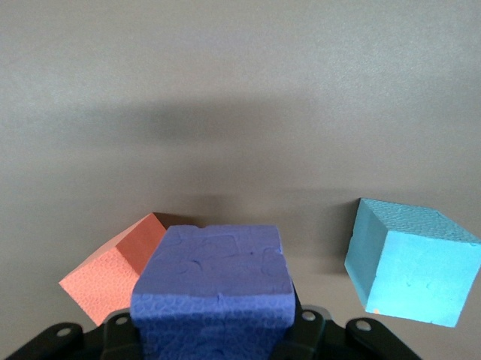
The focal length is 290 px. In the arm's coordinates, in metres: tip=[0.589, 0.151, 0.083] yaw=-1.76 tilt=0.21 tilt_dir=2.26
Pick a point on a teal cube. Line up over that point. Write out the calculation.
Teal cube: at (413, 271)
Spot straight below the gripper: (241, 225)
Offset right in the image ≈ 0.113 m
Offset up in the image ≈ 0.000 m
Image right, in the arm's axes = (cos(yaw), sin(yaw)) = (cos(-1.76), sin(-1.76)) = (-0.188, -0.982)
Image up, in the arm's axes = (-sin(yaw), cos(yaw)) = (0.982, -0.188)
Move = offset right · image right + offset up · image up = 0.113 · (-0.188, -0.982) + 0.000 · (0.982, -0.188) = (-0.021, -0.111) m
Goal = tip + move = (0.589, 0.151) + (-0.021, -0.111) = (0.568, 0.040) m
Length of the move = √((-0.021)² + (-0.111)²) = 0.113 m
Lined up to begin with (within 0.02 m)? 0.113 ≥ 0.02, so no
